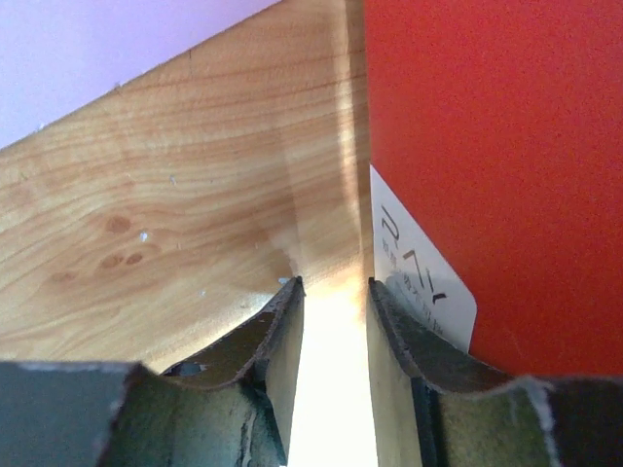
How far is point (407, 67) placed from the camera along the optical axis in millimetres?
89

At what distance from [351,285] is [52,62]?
0.394ft

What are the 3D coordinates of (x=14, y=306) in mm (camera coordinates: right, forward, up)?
(-70, 103, -17)

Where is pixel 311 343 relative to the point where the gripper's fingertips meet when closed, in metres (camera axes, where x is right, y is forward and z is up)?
(-0.008, 0.025, -0.027)

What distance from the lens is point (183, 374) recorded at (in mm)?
71

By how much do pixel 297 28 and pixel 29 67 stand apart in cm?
5.6

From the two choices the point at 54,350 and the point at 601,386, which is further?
the point at 54,350

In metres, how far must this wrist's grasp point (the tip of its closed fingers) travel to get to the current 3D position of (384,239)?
0.03

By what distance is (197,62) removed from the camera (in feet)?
0.31

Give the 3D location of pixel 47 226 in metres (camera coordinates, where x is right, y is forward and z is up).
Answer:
(-0.059, 0.097, 0.002)

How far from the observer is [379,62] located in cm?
10.2

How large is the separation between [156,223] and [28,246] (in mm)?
28

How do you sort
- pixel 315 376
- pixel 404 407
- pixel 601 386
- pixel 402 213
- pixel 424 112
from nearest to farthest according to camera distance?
pixel 601 386
pixel 404 407
pixel 424 112
pixel 402 213
pixel 315 376

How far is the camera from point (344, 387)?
0.21m

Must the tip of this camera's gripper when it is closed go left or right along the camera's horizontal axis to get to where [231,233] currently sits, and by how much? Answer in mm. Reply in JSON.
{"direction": "left", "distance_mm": 31}

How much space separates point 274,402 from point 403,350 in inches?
1.07

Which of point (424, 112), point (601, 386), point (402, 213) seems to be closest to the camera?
point (601, 386)

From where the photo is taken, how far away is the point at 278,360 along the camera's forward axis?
82mm

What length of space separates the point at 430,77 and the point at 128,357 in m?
0.11

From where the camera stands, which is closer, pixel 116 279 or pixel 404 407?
pixel 404 407

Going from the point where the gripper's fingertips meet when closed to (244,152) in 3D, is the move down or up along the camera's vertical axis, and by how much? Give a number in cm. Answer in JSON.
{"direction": "up", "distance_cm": 4.0}

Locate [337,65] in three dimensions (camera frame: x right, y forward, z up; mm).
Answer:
(7, 113, 45)

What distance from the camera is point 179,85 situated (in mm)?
95

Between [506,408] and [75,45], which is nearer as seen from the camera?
[506,408]

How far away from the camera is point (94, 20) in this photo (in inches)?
3.22

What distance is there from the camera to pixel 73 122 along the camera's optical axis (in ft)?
0.29

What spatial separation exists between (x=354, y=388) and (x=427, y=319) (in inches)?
4.62
